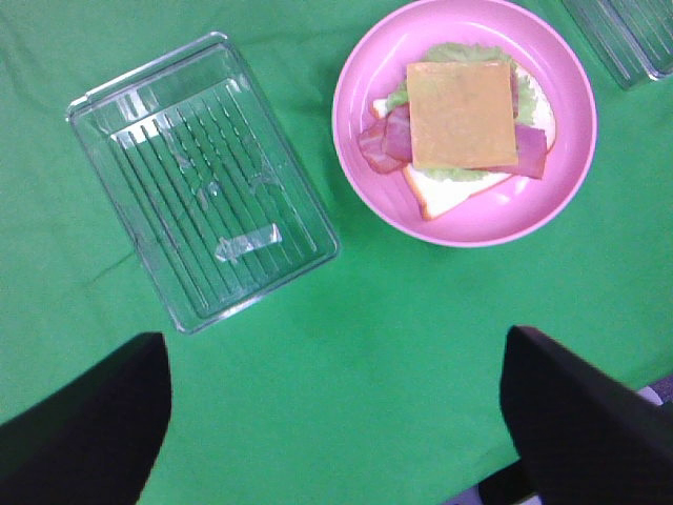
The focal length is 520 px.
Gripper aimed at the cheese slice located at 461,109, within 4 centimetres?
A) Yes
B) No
B
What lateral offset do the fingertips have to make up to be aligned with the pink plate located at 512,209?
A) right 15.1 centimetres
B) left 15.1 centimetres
A
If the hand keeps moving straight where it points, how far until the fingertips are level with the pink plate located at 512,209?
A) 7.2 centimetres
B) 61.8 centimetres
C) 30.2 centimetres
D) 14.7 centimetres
C
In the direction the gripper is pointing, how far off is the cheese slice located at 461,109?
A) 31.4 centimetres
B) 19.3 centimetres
A
